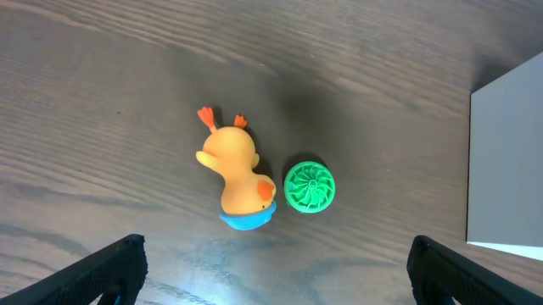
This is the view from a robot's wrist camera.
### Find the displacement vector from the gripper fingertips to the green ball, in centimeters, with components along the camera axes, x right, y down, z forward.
(3.7, -0.1, 17.6)

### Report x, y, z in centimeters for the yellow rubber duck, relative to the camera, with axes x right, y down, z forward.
(-3.2, 2.5, 25.1)

